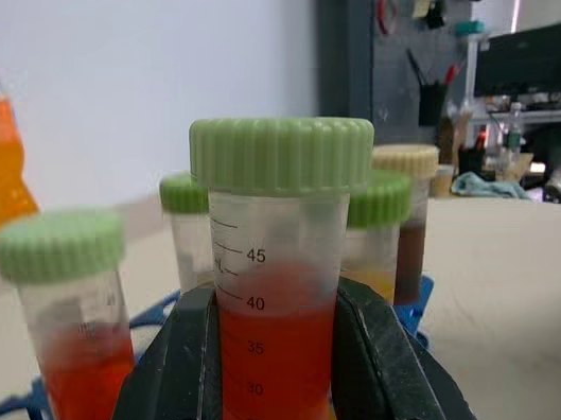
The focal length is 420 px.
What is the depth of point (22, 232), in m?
0.114
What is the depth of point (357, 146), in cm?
6.9
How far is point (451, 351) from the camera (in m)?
0.243
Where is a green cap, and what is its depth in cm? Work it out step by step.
Pixel: (242, 156)
Endpoints: (191, 156), (370, 156)
Apparent span = 370 − 191 = 179 px
Physical span ≈ 3.1 cm
Depth = focal length × physical span ÷ apparent span = 420 × 3.1 ÷ 179 = 7.3 cm
